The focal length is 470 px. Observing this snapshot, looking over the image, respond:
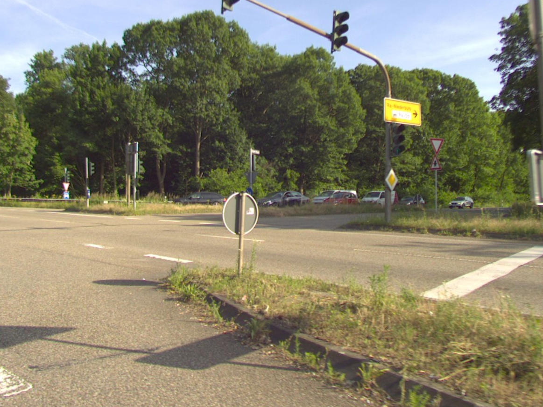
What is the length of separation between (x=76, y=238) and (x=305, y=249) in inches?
276

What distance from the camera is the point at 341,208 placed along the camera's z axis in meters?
30.1

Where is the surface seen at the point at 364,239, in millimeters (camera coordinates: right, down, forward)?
(2549, 957, 13096)

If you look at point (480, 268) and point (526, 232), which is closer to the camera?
point (480, 268)

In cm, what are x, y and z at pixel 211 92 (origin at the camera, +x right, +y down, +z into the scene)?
(-796, -1431, 6067)

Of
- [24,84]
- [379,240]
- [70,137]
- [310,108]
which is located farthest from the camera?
[24,84]

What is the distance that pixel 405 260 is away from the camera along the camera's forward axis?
941 centimetres

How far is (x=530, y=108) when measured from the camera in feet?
127

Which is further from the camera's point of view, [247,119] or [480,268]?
[247,119]

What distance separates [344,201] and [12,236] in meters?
20.8

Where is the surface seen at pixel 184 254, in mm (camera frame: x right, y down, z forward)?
(-1991, 1124, 10557)

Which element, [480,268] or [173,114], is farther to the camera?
[173,114]

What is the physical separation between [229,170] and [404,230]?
48215 mm

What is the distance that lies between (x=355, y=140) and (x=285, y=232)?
4826 cm

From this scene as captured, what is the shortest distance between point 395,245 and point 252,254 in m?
3.69

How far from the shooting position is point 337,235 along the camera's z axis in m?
14.1

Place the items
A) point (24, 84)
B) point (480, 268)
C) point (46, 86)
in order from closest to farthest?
1. point (480, 268)
2. point (46, 86)
3. point (24, 84)

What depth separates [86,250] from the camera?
36.4 feet

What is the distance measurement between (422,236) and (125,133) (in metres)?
50.3

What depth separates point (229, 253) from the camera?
1075 centimetres

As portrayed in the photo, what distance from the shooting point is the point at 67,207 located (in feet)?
102

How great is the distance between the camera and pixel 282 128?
6279 centimetres

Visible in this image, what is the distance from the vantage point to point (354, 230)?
52.1ft
